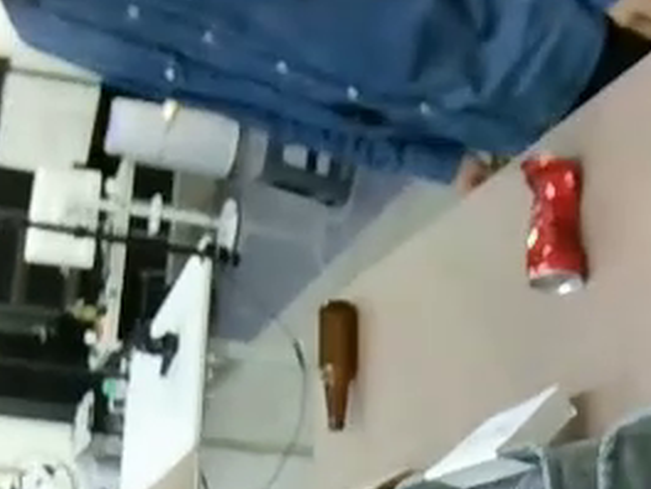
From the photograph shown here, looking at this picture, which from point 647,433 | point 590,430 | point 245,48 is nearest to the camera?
point 647,433

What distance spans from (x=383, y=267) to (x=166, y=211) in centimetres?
427.1

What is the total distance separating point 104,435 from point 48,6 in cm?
405.5

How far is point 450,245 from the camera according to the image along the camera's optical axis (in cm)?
108.2

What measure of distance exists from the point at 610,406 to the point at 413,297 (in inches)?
17.11

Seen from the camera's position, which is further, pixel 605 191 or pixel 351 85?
pixel 351 85

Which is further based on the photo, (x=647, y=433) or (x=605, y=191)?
(x=605, y=191)

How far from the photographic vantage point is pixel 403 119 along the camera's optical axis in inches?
40.68

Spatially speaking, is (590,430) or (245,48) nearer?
(590,430)

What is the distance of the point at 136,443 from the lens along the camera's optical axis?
2.686 metres

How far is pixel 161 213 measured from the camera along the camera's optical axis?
17.663ft

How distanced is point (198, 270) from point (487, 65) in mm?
1584

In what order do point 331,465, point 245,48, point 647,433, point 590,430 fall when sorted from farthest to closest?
point 331,465 > point 245,48 > point 590,430 > point 647,433

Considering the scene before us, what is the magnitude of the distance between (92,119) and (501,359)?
18.346 ft

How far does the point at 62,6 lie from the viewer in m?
0.907

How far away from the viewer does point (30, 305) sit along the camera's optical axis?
627.8cm

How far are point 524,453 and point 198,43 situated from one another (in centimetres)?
52.9

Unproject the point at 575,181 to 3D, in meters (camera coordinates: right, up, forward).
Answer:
(0.240, 0.063, 0.842)

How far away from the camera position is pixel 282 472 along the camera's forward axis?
266.9cm

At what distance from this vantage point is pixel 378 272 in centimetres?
127.0

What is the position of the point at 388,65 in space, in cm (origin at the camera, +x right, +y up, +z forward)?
(6.5, 18.5, 91.6)

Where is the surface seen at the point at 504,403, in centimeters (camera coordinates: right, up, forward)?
(18.6, -16.3, 90.8)

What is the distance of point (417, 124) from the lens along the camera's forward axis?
1040mm
